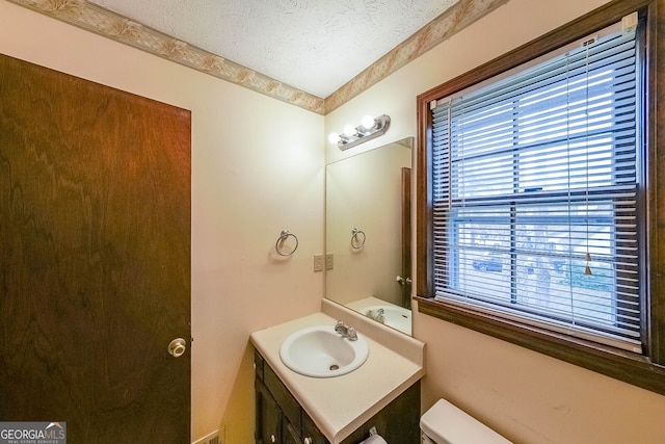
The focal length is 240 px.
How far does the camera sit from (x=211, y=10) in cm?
107

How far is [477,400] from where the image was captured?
99cm

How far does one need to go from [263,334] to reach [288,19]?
1654 millimetres

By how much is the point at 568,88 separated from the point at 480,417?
1255 mm

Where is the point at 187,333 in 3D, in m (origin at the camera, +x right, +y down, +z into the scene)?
(-0.64, 0.49, 1.07)

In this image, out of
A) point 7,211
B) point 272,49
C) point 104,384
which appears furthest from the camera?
point 272,49

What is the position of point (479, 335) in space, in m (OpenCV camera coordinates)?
(0.59, 0.46, 0.98)

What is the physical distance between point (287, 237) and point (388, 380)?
0.96 metres

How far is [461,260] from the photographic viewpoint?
1.11 metres

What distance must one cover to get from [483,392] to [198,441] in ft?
4.77

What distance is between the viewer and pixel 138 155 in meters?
0.94

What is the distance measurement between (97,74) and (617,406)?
7.26 feet

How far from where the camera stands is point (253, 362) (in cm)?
150

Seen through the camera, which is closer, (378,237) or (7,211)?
(7,211)

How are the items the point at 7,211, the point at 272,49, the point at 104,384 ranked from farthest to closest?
the point at 272,49 > the point at 104,384 > the point at 7,211

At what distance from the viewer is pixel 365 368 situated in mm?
1127

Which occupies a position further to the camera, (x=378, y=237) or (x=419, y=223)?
(x=378, y=237)

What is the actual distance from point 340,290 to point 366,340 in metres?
0.40

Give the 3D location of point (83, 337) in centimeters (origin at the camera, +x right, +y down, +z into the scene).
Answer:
(-88, 41, 86)

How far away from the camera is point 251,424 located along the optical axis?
149 centimetres

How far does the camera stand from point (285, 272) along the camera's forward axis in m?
1.61

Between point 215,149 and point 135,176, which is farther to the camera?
point 215,149

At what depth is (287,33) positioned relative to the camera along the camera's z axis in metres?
1.19
